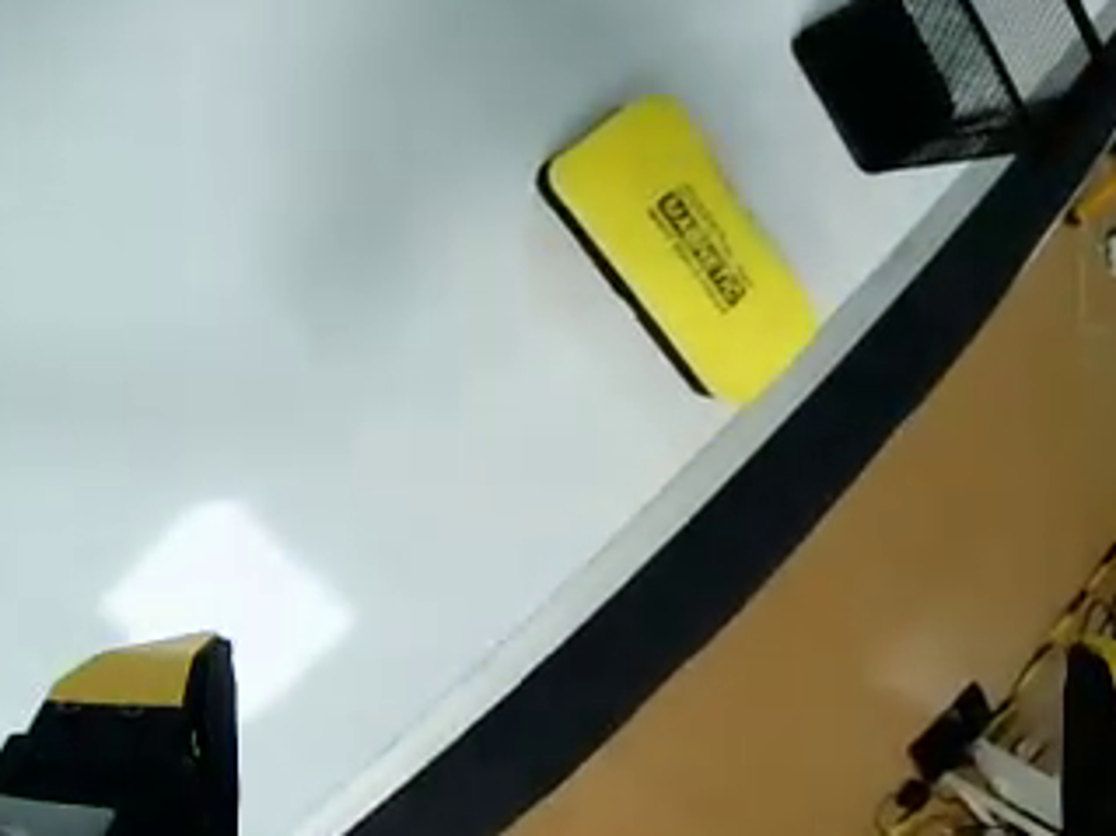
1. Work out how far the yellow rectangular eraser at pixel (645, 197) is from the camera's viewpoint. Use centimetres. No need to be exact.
24 centimetres
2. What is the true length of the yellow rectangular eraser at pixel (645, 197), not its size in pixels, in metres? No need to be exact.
0.11 metres
